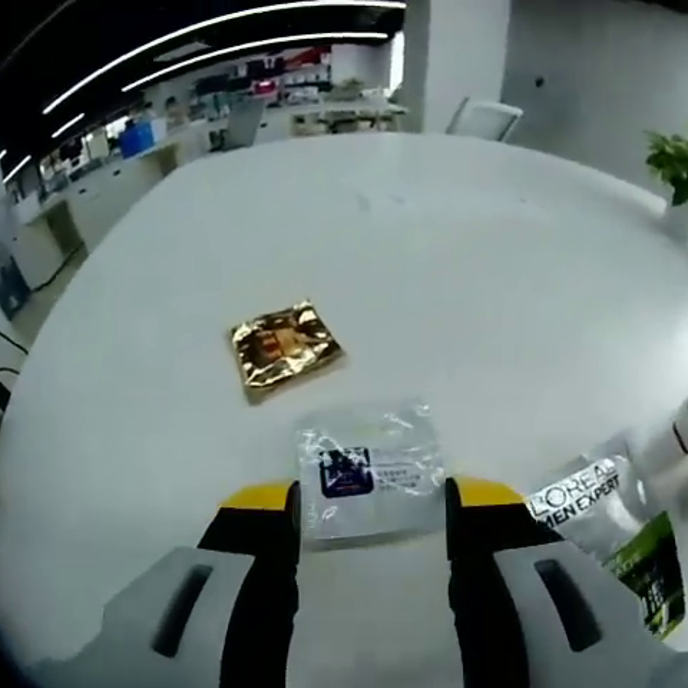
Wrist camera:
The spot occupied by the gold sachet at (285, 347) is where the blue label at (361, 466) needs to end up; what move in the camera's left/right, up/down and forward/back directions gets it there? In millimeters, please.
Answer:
left 48 mm / up 58 mm / forward 47 mm
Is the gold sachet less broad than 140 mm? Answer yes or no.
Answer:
yes
